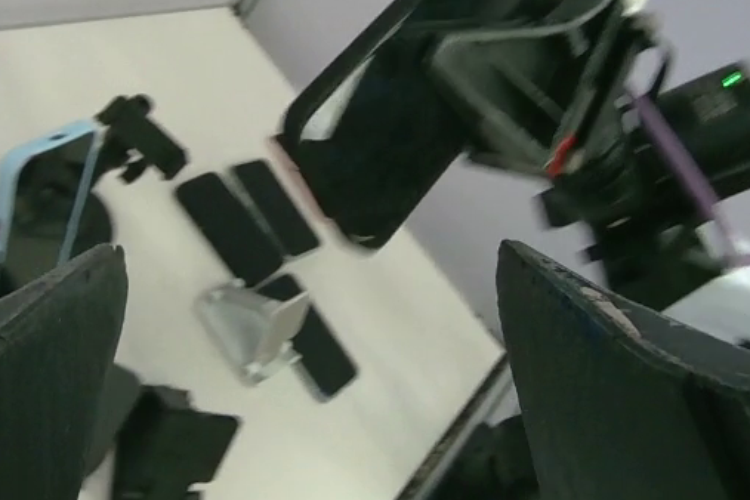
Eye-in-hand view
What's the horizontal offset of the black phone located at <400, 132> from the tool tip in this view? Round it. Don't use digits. right by four centimetres
